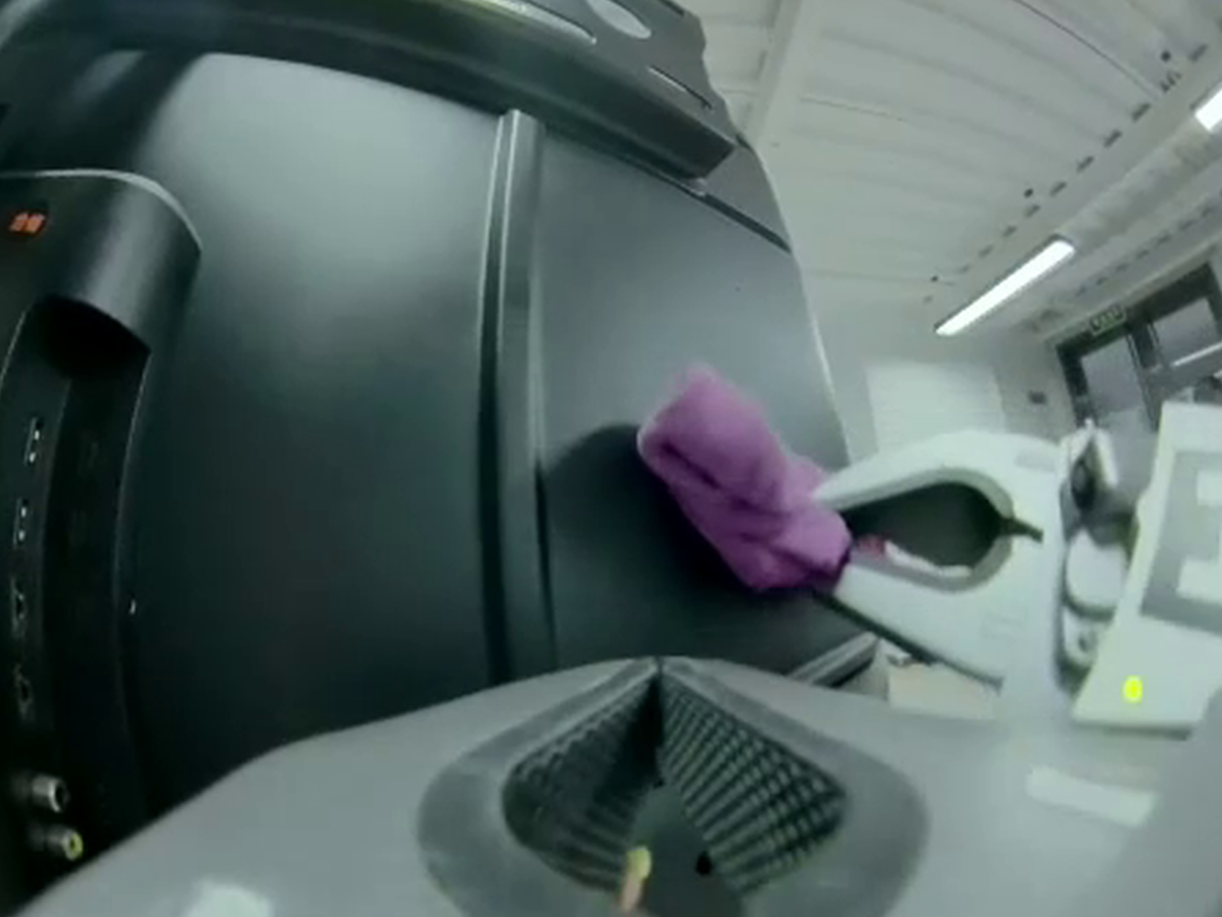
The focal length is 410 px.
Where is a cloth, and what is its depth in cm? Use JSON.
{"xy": [737, 479], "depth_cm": 14.7}
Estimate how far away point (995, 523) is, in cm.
12.6
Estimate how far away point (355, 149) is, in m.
0.136
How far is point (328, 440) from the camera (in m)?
0.112
